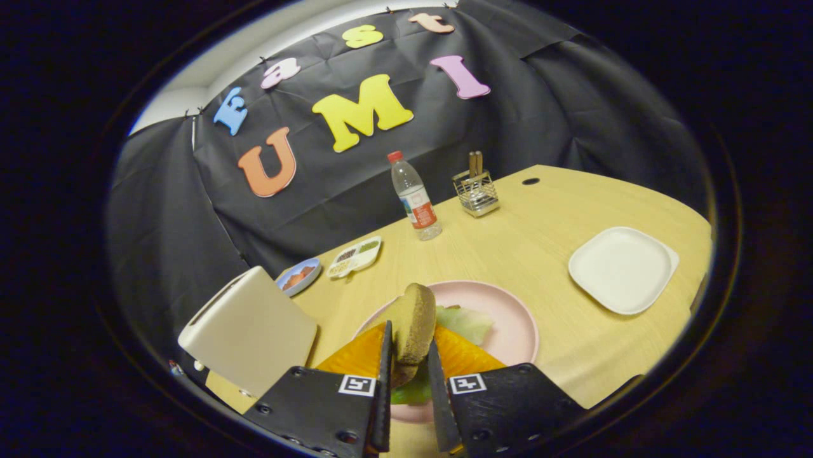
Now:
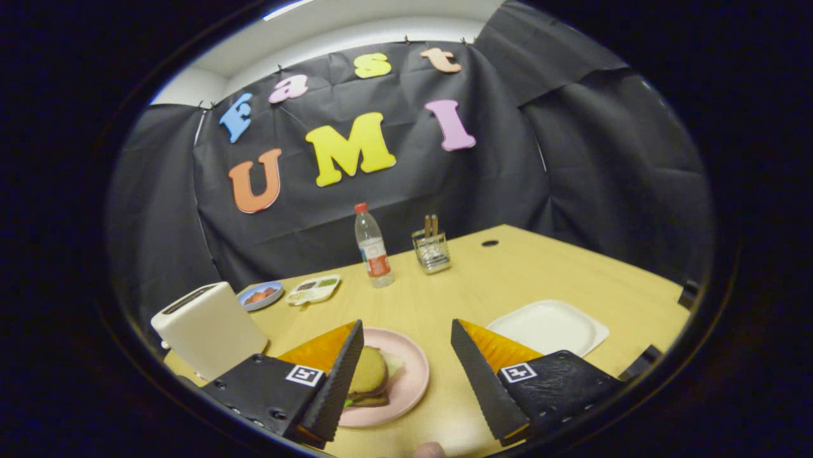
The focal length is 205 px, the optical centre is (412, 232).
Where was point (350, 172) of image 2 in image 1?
[368, 132]
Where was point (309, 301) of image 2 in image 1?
[353, 270]
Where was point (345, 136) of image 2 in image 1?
[354, 100]
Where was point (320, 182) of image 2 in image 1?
[338, 148]
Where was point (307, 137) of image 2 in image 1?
[314, 109]
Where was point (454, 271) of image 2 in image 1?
[505, 211]
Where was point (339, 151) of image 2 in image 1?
[351, 114]
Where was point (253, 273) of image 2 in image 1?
[285, 257]
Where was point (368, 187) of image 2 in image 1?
[390, 144]
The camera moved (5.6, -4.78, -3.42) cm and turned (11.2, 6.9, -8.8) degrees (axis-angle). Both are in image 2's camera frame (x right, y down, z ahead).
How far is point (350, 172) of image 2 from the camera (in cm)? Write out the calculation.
In image 1: (368, 132)
Lens distortion: too large to triangulate
Depth ~ 81.7 cm
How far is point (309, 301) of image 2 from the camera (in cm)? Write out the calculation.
In image 1: (353, 270)
Lens distortion: too large to triangulate
Depth ~ 46.2 cm
